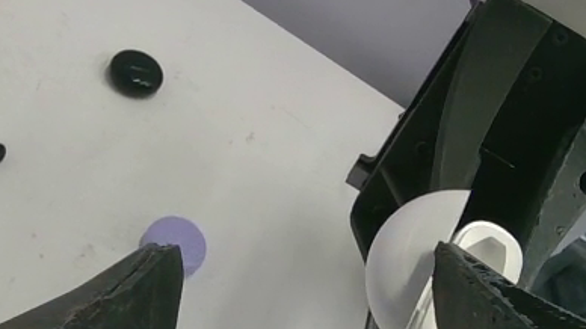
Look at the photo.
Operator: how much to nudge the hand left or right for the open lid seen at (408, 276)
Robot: 2.9 centimetres right
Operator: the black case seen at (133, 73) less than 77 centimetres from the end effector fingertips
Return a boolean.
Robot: true
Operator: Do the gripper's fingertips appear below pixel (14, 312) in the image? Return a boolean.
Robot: false
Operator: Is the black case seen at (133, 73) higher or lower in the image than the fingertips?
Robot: higher
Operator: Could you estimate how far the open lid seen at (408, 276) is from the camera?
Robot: about 16.5 centimetres
